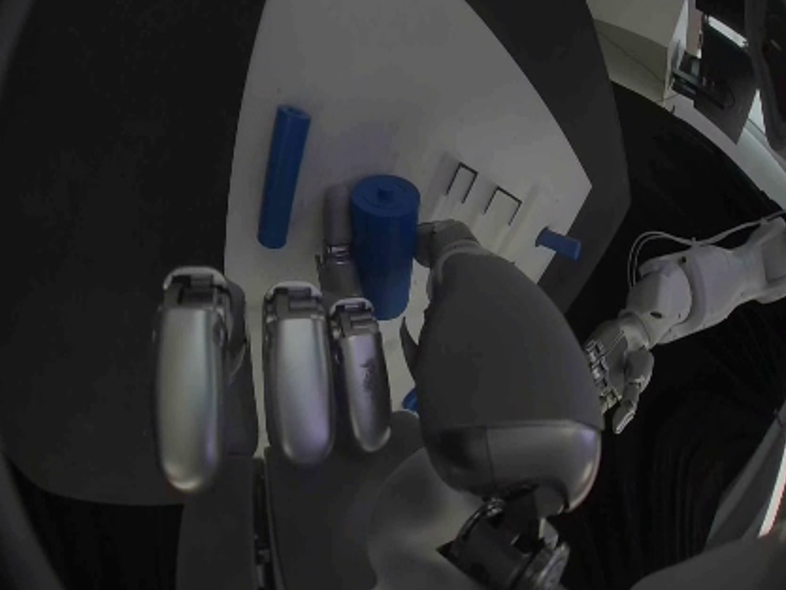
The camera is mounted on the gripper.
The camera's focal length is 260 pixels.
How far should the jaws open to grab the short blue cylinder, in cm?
I'd say 3.1 cm.
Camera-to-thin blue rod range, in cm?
Somewhere near 9.6 cm.
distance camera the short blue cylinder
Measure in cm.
I'd say 11.4 cm.
